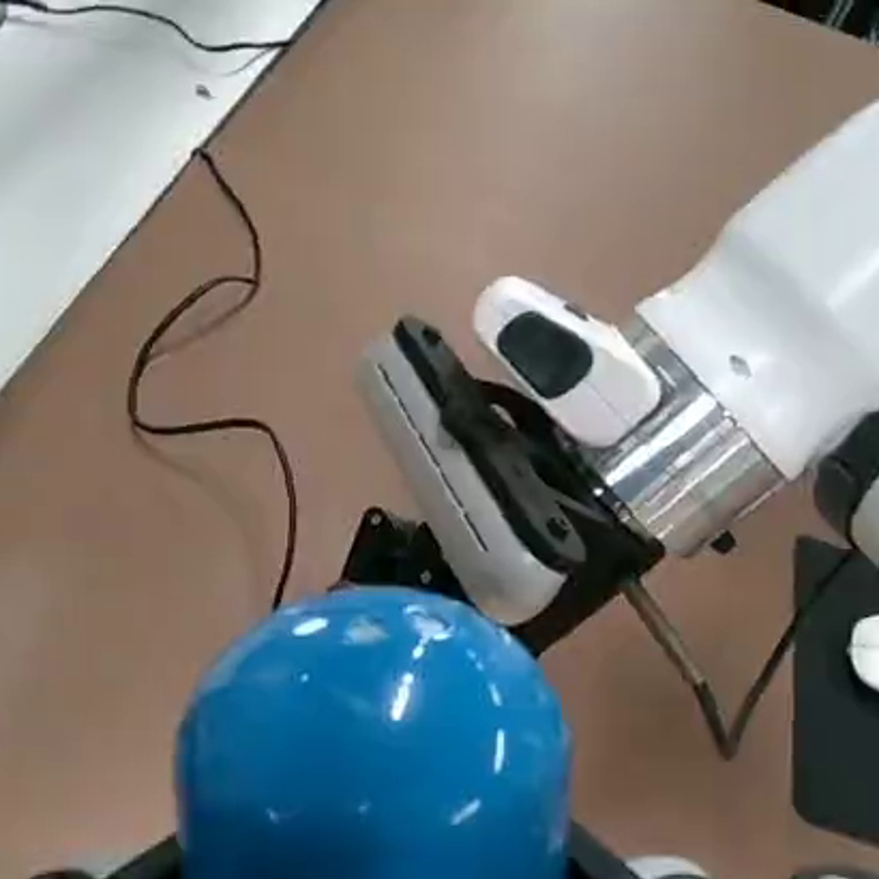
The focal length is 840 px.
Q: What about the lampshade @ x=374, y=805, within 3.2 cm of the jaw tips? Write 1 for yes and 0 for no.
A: 0
